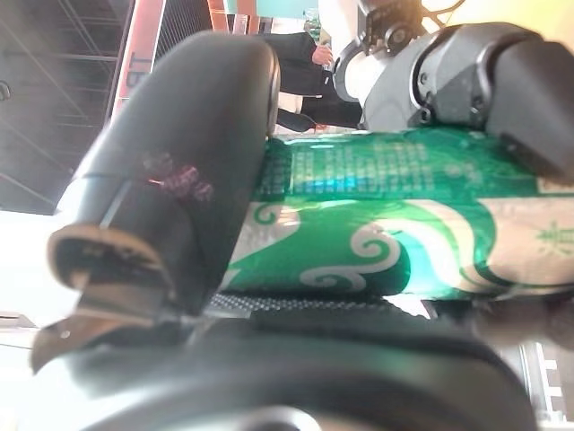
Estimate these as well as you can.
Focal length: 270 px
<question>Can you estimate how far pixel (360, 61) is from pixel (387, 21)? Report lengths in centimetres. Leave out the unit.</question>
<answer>3.2</answer>
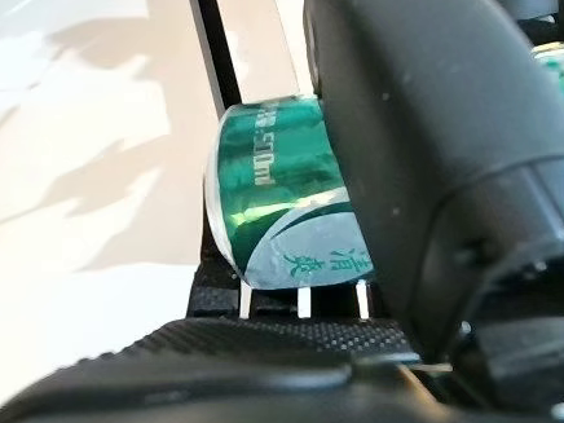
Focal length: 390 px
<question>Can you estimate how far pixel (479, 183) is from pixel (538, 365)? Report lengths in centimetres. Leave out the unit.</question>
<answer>2.5</answer>
